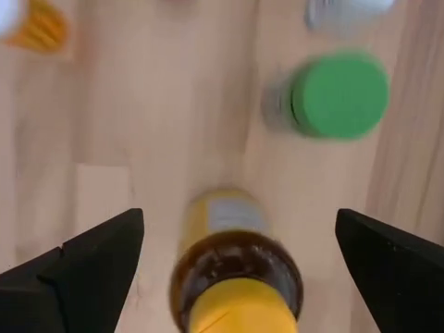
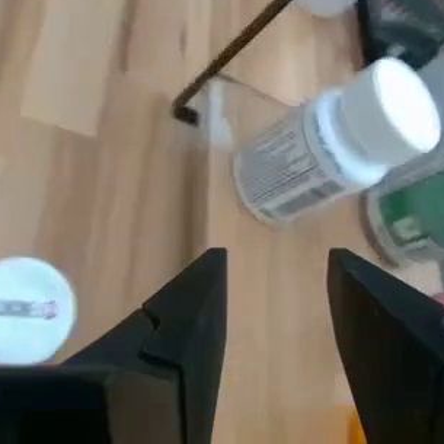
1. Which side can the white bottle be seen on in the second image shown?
right
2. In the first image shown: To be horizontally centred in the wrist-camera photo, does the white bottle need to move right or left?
left
